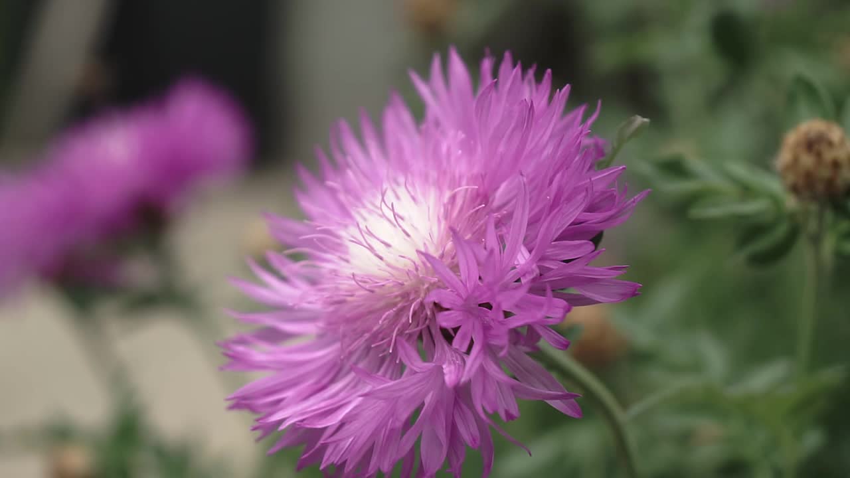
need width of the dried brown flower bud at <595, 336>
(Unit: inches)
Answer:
0.6 inches
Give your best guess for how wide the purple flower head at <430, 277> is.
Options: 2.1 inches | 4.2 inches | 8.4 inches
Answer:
2.1 inches
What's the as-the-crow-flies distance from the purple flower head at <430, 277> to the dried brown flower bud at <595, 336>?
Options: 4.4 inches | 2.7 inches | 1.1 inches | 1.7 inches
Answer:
4.4 inches
